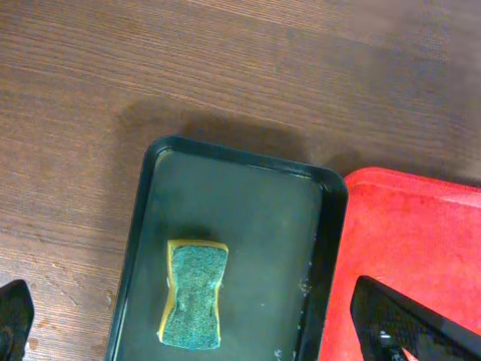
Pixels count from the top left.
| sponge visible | yes |
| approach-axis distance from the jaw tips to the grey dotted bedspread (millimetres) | not in this picture |
